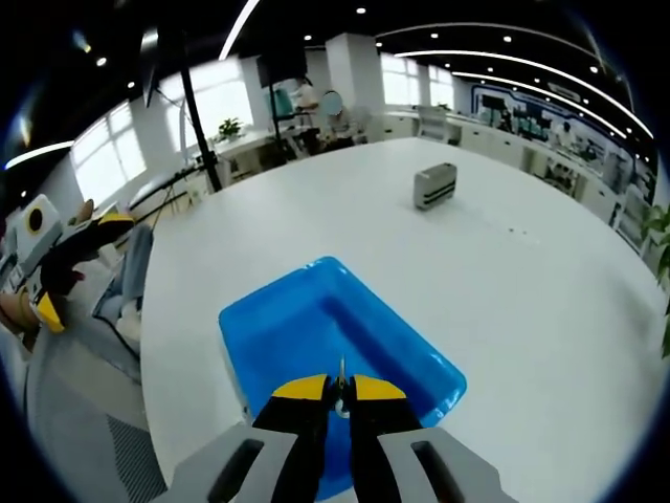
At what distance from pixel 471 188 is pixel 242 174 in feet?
11.427

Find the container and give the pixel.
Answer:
[303,314]

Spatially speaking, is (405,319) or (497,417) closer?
(497,417)

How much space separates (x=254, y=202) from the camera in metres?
0.466

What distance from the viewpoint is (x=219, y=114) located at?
2.802 m

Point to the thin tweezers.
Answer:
(341, 368)

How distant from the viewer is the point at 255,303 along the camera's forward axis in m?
0.186

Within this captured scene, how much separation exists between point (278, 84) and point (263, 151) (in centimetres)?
118.5

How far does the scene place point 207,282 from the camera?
283 mm

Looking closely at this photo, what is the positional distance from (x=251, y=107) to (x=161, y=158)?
1899mm

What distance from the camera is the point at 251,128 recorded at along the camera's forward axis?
130.27 inches

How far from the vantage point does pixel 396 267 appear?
26.5 centimetres

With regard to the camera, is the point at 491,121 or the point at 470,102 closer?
the point at 491,121

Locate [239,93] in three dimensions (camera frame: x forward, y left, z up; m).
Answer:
(2.764, 1.782, 3.198)

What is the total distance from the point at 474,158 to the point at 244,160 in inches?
130.55

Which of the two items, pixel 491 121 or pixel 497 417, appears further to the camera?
pixel 491 121

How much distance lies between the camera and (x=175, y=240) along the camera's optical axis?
1.322ft

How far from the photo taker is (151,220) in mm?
2810

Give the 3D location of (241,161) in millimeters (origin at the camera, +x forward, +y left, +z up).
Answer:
(2965, 1520, 1710)
